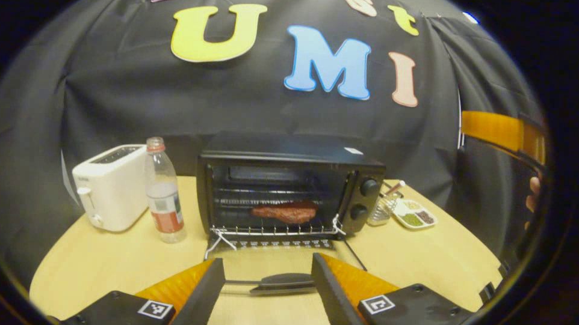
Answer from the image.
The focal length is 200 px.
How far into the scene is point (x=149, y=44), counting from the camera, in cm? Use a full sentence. From the lens, point (x=149, y=44) is about 42.7 centimeters away.
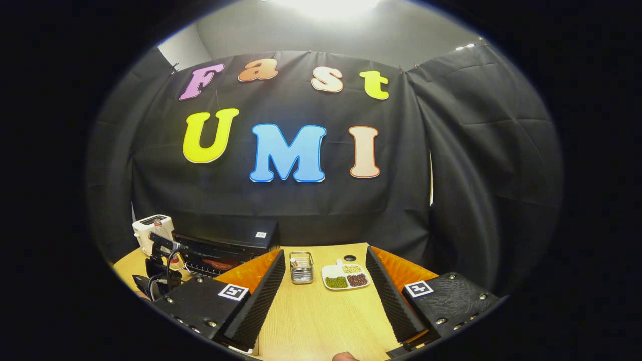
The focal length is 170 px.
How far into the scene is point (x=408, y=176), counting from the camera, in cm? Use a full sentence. From the lens, point (x=408, y=176) is about 75.6 centimeters away.
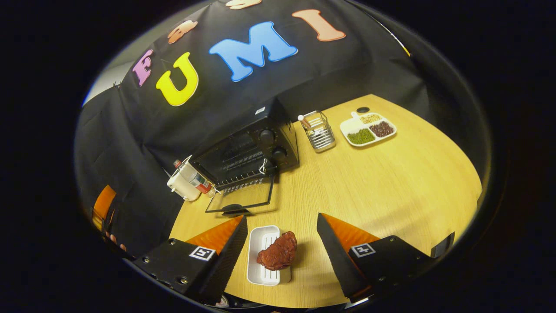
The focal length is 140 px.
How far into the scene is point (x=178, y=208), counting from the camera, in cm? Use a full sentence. From the lens, point (x=178, y=208) is about 93.2 centimeters away.
